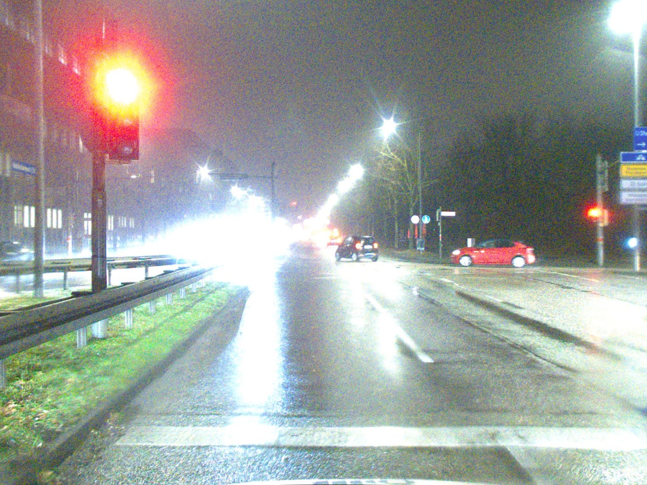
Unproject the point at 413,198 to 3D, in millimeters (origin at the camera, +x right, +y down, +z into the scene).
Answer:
(7330, -3407, 52900)

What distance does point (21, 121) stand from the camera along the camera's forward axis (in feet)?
188

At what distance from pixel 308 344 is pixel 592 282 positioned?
14.6 meters

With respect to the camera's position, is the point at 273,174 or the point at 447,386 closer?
the point at 447,386

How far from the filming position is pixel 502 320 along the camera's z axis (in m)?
12.4

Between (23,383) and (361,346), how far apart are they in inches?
197

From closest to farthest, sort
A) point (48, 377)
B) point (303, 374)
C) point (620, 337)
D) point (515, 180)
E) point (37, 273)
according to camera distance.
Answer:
point (48, 377) → point (303, 374) → point (620, 337) → point (37, 273) → point (515, 180)

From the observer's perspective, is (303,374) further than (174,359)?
No

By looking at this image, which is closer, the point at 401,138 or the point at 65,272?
the point at 65,272

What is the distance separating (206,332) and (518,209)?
57.8m

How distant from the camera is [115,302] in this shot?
25.2 ft

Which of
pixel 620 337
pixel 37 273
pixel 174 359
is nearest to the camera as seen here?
pixel 174 359

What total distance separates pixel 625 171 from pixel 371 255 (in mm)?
16792

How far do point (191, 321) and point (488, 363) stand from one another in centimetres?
475

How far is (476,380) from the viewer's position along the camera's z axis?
23.7 feet

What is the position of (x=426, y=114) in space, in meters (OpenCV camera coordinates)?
(8.68, -10.24, 54.80)

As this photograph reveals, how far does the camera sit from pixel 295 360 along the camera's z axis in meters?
8.34

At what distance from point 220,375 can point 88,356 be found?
1.44m

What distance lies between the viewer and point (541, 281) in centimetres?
2135

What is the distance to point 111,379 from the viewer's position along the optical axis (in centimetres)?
625

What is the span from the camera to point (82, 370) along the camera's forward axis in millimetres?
6418

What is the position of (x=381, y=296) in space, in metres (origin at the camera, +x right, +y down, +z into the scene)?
(1.52, 1.35, 16.90)

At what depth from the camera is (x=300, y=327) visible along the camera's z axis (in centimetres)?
1113
